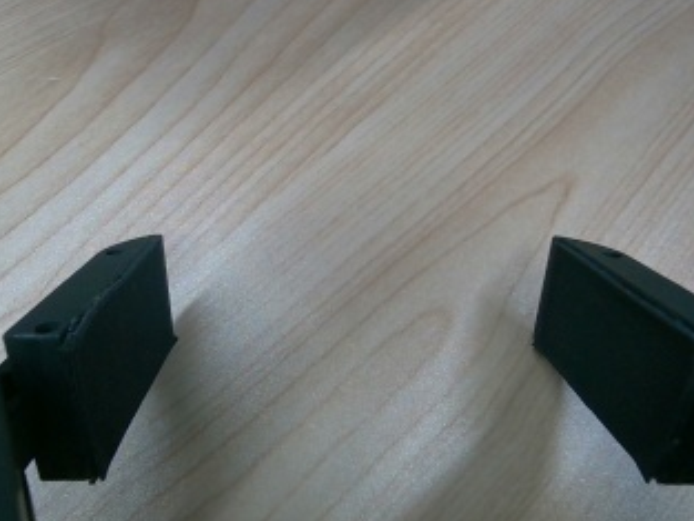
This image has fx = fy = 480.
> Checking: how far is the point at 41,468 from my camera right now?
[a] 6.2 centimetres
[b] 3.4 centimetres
a
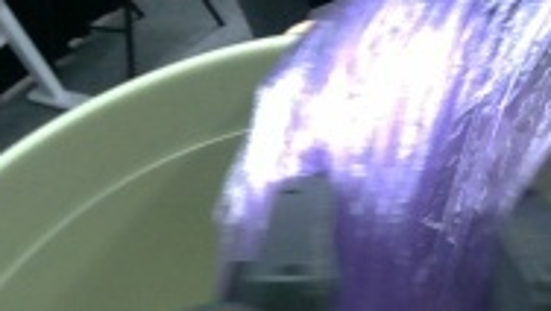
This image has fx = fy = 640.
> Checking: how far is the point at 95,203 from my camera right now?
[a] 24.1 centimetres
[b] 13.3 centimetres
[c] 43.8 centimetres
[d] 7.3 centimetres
a
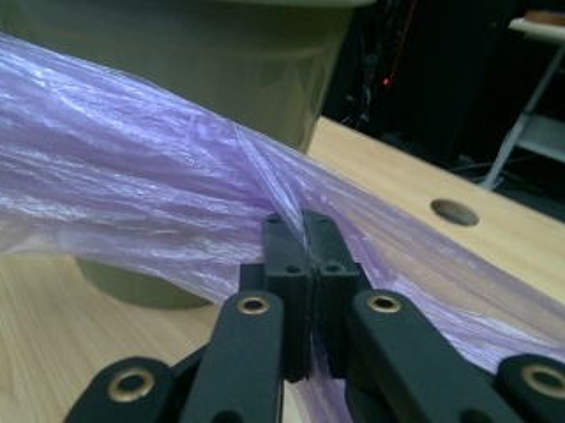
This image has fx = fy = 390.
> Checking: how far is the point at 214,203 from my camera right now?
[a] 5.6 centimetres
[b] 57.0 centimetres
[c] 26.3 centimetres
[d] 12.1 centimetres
d
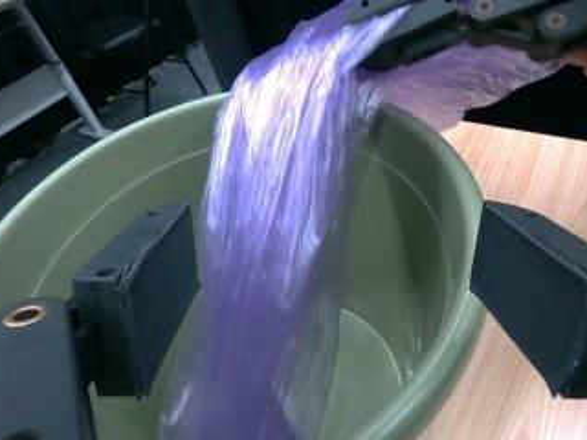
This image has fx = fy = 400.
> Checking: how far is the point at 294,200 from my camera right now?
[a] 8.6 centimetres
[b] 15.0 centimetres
b
